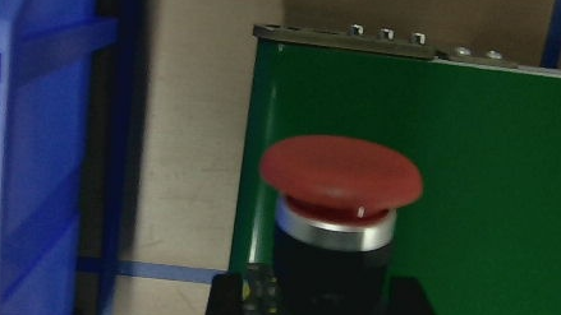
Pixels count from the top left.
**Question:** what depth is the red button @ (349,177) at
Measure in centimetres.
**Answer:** 13.1 centimetres

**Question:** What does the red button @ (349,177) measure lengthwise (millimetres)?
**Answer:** 36 millimetres

